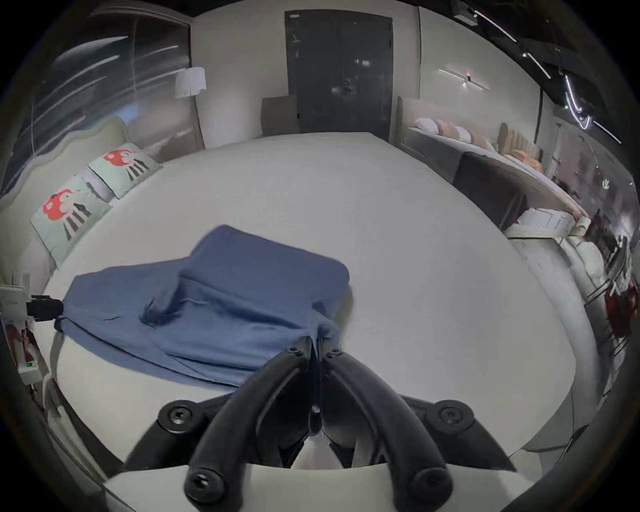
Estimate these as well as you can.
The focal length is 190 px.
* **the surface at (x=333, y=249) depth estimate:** 0.25 m
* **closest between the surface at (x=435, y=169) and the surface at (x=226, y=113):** the surface at (x=435, y=169)
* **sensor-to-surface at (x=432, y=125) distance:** 1.76 m
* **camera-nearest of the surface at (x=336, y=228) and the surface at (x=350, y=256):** the surface at (x=350, y=256)
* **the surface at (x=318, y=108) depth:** 2.08 m
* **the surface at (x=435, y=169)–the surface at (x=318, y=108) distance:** 1.73 m
